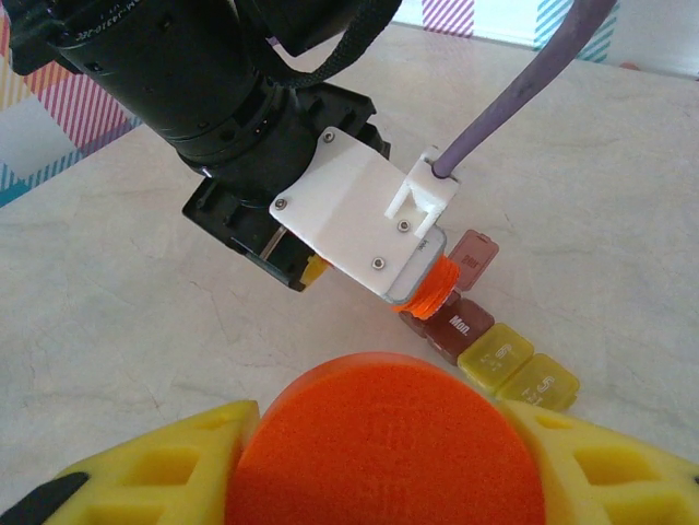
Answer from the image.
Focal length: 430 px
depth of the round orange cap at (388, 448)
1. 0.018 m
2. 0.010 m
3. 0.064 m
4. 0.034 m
3
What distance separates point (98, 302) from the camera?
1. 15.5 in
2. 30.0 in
1
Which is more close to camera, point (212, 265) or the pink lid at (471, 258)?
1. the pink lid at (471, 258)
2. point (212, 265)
1
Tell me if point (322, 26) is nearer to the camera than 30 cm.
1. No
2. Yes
2
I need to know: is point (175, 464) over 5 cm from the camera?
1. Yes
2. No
1
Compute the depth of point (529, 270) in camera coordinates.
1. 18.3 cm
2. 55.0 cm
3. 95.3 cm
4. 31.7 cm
4
